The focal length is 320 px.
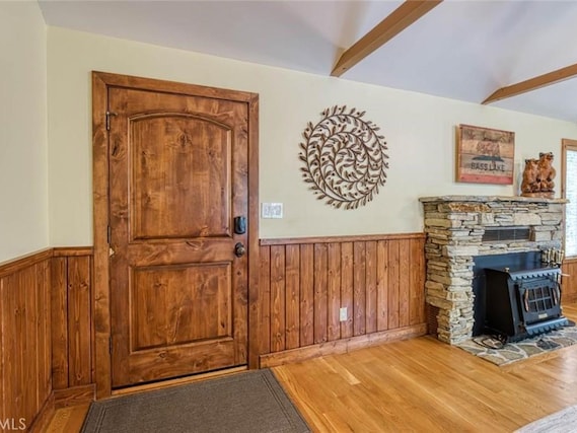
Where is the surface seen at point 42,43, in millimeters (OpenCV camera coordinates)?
(-1480, -1042, 1937)

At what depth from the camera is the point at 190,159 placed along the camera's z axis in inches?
91.5

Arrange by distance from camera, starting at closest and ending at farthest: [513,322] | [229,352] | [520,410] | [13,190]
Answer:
[13,190]
[520,410]
[229,352]
[513,322]

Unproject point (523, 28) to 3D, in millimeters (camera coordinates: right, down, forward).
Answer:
(1888, -1507, 2571)

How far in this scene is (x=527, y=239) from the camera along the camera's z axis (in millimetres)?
3387

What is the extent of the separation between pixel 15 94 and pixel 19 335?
1185mm

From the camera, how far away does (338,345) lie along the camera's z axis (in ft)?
9.18

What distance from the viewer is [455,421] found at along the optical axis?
1887mm

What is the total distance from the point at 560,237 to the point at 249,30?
12.7ft

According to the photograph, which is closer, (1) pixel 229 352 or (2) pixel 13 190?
(2) pixel 13 190

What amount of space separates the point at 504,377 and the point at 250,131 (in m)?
2.63

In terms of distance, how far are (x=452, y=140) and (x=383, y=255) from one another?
142cm

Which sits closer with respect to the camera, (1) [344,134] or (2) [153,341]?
(2) [153,341]

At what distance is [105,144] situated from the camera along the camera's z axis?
2.11m

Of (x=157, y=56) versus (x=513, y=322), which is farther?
(x=513, y=322)

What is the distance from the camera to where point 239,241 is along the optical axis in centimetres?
246

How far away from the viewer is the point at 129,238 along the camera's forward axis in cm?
219

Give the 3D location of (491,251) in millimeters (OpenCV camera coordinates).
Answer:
(1979, 345, 3128)

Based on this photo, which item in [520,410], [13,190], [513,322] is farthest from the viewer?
[513,322]

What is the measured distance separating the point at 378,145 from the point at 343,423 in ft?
7.17

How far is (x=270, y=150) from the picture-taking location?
2.54 m

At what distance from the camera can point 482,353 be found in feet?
9.01

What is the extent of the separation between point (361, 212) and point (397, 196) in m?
0.43
